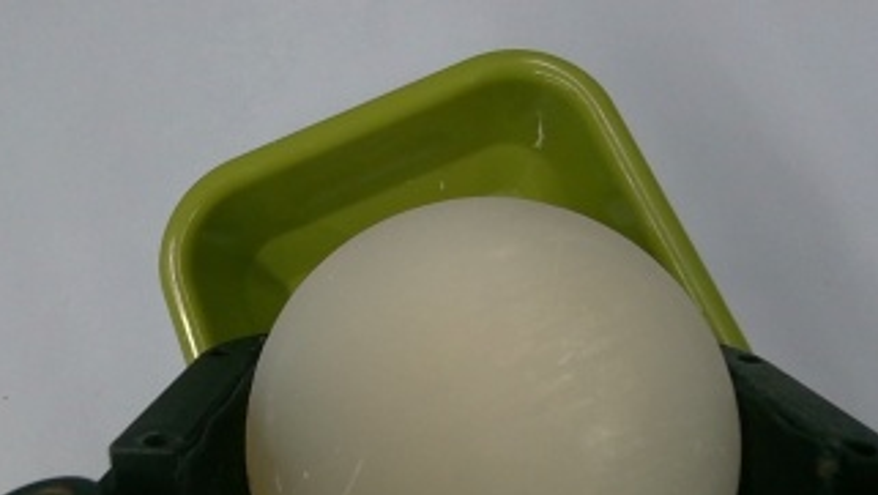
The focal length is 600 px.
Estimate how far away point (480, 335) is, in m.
0.071
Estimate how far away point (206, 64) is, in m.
0.165
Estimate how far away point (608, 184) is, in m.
0.113
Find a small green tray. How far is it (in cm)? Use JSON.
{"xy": [501, 129], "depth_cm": 12.6}
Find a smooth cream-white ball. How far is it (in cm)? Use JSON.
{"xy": [493, 417], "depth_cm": 7.0}
